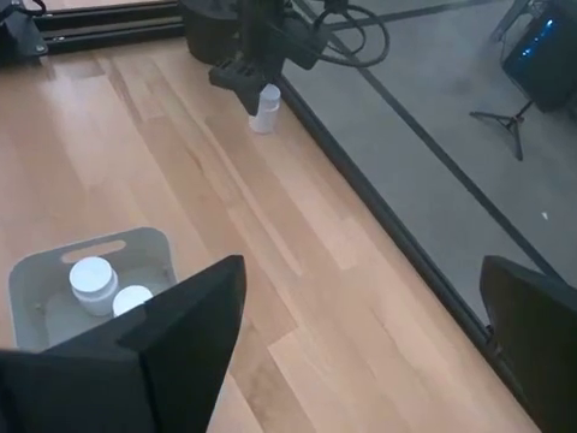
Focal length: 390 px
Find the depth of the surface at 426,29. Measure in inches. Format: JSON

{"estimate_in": 102.8}

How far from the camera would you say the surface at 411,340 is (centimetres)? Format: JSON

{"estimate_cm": 49.6}

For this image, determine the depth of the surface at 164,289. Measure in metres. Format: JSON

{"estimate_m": 0.464}

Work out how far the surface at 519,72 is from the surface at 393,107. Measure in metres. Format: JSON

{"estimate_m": 1.089}

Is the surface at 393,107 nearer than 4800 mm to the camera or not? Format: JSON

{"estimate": true}

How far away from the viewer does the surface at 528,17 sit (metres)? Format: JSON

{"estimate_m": 2.618}

